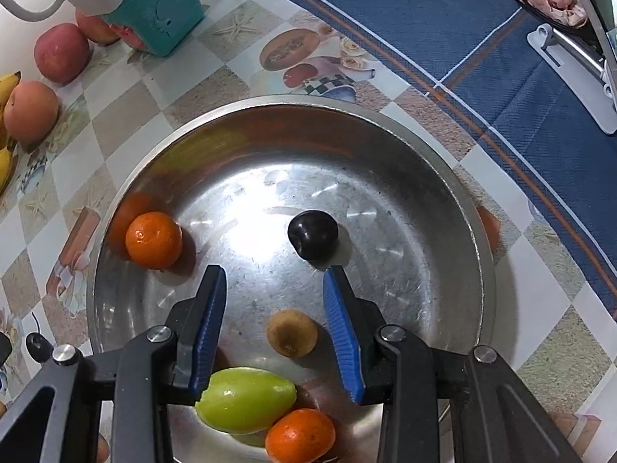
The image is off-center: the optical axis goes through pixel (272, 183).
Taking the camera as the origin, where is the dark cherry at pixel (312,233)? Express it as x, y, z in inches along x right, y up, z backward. (0.8, -0.8, -6.4)
